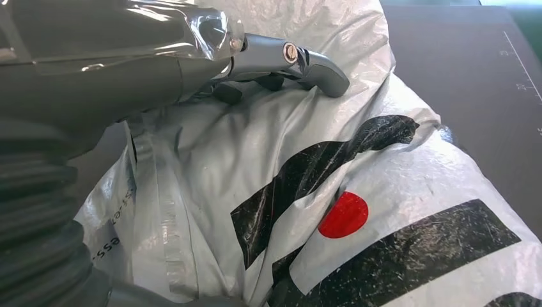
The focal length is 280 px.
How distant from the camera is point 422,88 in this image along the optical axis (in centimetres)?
20.1

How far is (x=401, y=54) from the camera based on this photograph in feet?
0.741

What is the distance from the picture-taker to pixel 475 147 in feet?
0.548
